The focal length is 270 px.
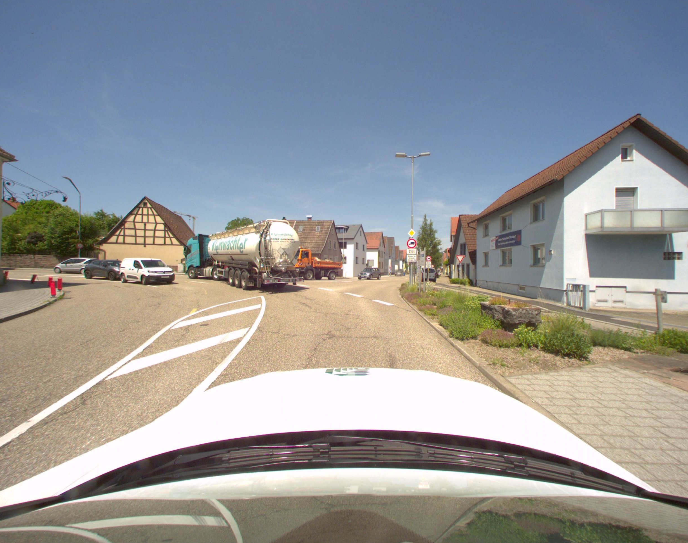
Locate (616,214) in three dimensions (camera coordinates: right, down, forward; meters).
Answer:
(12.58, -2.60, 12.49)

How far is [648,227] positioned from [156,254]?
40997mm

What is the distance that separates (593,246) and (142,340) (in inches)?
729

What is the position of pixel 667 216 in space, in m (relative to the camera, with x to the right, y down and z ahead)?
(14.57, -2.45, 12.21)

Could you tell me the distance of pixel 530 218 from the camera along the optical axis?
55.0ft

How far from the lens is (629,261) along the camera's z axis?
13.3 meters

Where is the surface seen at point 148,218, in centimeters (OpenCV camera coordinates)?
(-2291, -616, 3154)

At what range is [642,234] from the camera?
1323cm

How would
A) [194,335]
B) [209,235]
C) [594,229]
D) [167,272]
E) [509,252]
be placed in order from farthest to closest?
[209,235], [509,252], [167,272], [594,229], [194,335]

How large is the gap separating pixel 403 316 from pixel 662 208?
13.9 metres

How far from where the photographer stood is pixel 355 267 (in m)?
50.0

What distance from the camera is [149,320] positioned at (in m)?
7.57

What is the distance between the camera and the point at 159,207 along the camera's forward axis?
3467 centimetres

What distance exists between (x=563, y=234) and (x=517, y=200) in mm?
4552

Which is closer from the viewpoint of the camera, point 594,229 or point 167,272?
point 594,229

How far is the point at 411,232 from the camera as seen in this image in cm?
1623

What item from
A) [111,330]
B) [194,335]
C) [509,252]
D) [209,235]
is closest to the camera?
[194,335]

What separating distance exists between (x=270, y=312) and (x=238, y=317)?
39.8 inches

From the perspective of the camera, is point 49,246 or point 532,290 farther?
point 49,246

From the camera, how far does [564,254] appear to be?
45.1ft

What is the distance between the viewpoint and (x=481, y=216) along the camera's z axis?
22690 mm

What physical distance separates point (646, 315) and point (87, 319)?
2041cm

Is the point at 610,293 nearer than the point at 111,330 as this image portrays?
No
